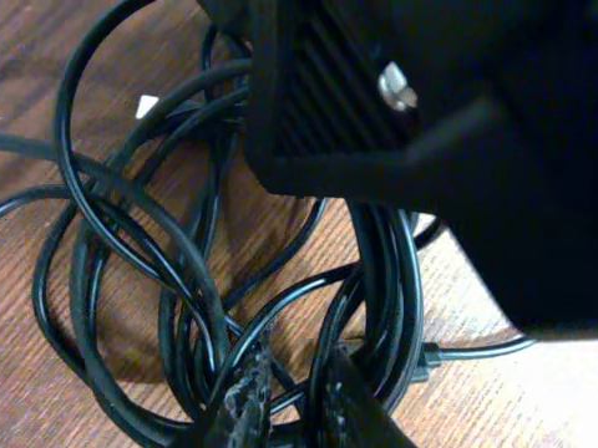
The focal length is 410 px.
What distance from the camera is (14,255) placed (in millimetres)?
115

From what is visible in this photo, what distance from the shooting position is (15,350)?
0.11m

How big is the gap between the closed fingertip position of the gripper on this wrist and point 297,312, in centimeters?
2.8

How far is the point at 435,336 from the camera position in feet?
0.42

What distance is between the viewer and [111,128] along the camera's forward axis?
0.397ft

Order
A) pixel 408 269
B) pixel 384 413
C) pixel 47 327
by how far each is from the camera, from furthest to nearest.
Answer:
pixel 47 327 > pixel 408 269 > pixel 384 413

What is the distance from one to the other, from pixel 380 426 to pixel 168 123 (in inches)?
3.85

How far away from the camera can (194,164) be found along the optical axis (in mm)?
123

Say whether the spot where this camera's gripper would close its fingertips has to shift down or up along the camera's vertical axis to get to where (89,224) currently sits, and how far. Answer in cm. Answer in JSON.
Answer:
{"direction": "up", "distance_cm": 3.4}

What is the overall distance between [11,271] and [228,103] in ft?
0.26

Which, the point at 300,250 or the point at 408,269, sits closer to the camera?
the point at 408,269

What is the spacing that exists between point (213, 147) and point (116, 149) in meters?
0.03

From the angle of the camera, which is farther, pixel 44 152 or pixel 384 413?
pixel 44 152

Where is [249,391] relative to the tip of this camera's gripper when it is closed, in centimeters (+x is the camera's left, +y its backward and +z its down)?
(0.9, 2.2, -0.4)

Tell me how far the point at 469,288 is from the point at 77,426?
12.4cm

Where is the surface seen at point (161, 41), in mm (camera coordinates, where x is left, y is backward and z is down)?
(42, -125, -56)

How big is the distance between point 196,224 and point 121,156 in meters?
0.03

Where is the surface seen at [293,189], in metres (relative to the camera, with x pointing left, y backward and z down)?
(0.001, -0.077, -0.007)

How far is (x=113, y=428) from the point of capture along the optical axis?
11.4 cm

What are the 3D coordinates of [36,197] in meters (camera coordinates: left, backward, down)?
(0.075, -0.116, -0.008)

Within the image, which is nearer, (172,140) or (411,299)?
(411,299)

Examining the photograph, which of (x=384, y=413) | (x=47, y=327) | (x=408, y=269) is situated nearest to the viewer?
(x=384, y=413)

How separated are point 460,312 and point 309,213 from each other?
58mm

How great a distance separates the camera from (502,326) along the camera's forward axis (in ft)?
0.42

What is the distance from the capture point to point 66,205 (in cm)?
11.8

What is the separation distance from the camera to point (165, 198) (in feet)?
0.40

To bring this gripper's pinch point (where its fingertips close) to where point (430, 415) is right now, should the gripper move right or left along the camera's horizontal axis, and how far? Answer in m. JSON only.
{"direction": "right", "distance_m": 0.041}
